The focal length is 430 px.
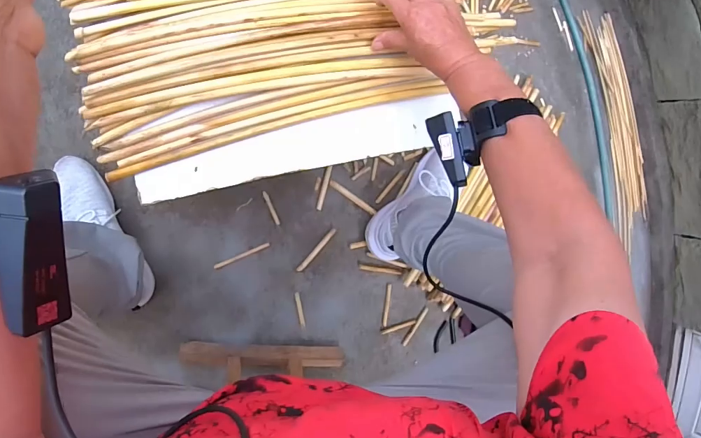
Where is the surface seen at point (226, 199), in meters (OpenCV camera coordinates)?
(-0.197, -0.033, 0.667)

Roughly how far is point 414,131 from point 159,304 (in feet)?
1.545

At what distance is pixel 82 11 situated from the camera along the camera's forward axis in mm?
348

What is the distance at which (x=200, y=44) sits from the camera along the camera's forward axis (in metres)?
0.396

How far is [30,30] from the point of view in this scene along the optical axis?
146 millimetres

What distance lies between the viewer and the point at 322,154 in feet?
1.562

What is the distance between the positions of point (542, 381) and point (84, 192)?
2.008 feet

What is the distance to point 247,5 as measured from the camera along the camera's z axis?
16.29 inches

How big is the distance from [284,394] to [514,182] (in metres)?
0.266

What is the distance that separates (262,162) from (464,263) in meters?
0.300

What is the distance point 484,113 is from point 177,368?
59.9 cm

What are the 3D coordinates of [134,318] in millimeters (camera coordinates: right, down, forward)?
(-350, 162, 626)

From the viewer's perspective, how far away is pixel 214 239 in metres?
0.668

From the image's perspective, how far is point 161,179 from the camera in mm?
418

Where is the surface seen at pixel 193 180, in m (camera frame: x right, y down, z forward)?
(-0.163, -0.042, 0.431)

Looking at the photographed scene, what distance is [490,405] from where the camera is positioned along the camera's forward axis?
406 mm

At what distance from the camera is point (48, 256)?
0.450 feet
